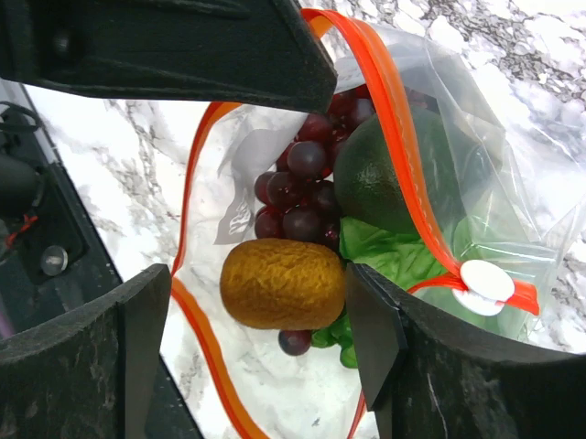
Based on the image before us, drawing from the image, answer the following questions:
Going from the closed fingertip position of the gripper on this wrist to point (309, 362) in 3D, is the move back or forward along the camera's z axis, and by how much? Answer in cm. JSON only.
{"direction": "forward", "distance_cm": 17.7}

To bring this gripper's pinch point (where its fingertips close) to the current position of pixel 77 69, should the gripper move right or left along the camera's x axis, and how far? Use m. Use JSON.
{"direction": "left", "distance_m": 0.041}

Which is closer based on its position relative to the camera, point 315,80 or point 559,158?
point 315,80

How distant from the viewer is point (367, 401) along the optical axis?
118mm

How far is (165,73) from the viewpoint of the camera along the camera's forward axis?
0.105 meters

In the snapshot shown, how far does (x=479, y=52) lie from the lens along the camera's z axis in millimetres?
336

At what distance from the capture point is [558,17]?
1.072 feet

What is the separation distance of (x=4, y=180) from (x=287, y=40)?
1.197ft

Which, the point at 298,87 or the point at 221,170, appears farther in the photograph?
the point at 221,170

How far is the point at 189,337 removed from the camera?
35.0 cm

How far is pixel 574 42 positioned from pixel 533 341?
237 mm

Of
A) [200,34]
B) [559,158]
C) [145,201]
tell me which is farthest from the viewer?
[145,201]

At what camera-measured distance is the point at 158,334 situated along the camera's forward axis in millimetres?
129

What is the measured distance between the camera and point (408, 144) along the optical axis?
11.5cm

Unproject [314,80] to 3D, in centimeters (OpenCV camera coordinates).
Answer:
(0.6, -4.0, 11.4)

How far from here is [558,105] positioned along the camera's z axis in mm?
317

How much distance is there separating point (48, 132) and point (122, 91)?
1.285 feet

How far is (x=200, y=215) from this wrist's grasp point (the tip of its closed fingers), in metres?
0.230

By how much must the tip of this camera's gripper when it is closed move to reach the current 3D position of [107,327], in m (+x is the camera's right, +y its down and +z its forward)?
(-0.029, 0.005, -0.060)

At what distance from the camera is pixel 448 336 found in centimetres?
7.9

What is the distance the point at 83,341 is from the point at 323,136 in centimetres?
17.6

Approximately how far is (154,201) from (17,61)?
29.9 cm

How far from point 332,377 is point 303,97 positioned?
26.2 centimetres

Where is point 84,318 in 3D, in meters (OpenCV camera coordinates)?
(-0.049, 0.023, 0.090)

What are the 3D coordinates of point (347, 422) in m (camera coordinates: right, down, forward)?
(0.043, 0.160, 0.313)

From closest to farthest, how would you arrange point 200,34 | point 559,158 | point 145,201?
1. point 200,34
2. point 559,158
3. point 145,201

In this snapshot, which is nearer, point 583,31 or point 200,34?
point 200,34
